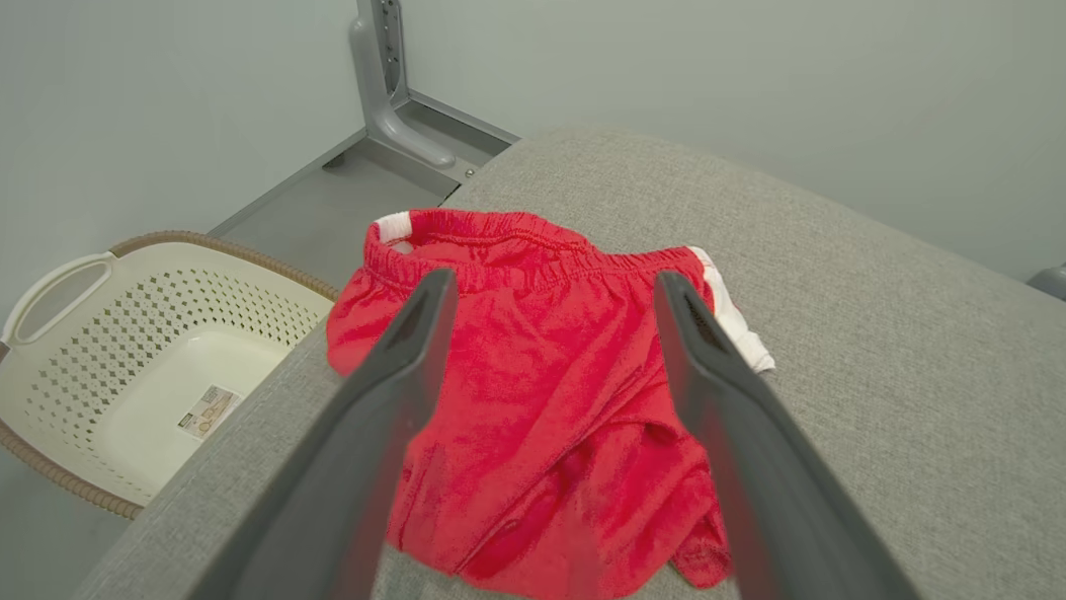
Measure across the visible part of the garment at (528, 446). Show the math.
Real size ≈ 15.1 cm
Edges: (499, 590), (573, 232)
Size in pixels = √((573 - 499)² + (590 - 232)²) = 366 px
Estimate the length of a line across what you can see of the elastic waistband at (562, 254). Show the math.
Real size ≈ 16.2 cm
Edges: (364, 246), (698, 261)
Size in pixels = √((698 - 364)² + (261 - 246)²) = 334 px
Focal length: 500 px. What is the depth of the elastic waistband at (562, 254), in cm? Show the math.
Distance from the camera = focal length · real size / size in pixels = 500 · 16.2 / 334 = 24.3 cm
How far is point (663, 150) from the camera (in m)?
0.383
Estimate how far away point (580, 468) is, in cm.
17.2
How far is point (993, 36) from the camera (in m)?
0.448
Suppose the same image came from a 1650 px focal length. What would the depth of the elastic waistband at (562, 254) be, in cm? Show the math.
Distance from the camera = focal length · real size / size in pixels = 1650 · 16.2 / 334 = 80.0 cm
